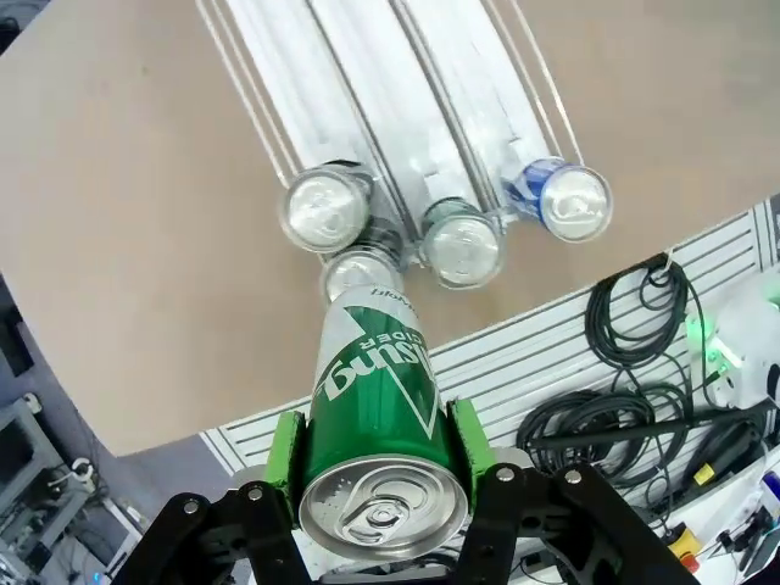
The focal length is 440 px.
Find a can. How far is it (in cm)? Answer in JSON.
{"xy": [383, 499], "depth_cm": 11.9}
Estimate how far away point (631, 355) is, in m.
0.604
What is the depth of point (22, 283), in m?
0.463
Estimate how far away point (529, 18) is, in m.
0.347
